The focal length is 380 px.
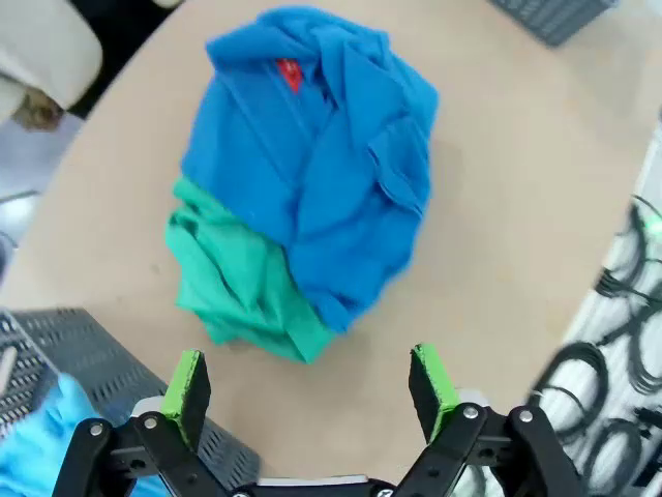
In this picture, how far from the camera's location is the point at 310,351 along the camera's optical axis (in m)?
0.314

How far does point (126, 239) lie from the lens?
0.360 metres

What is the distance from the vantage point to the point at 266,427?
0.362 metres

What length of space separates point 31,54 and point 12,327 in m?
0.355

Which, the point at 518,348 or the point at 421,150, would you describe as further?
the point at 518,348

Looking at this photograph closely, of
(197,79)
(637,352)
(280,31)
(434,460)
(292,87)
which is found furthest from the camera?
(637,352)

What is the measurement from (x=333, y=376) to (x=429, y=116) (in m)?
0.257

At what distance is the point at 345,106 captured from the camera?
25.7 cm

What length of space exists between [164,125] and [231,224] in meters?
0.156

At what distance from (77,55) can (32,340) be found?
41.9 cm

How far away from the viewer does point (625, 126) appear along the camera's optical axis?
0.360m

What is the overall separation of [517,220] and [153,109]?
1.334 ft

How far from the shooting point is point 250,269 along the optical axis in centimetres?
28.9

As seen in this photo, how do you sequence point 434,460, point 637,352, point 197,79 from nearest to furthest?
point 434,460, point 197,79, point 637,352

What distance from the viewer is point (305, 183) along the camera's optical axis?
279 millimetres

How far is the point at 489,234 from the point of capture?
0.359m

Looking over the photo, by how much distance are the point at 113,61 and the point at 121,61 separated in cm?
1.5

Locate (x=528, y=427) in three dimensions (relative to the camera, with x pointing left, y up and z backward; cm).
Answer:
(-5.7, -4.8, -8.7)

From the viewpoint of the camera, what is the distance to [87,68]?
0.451m

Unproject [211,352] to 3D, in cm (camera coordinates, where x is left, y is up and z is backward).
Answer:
(11.4, -9.8, -36.1)

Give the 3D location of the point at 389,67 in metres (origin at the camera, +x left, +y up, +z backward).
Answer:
(-0.048, 0.137, -0.249)

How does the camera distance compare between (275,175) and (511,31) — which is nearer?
(275,175)

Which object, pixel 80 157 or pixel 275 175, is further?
pixel 80 157
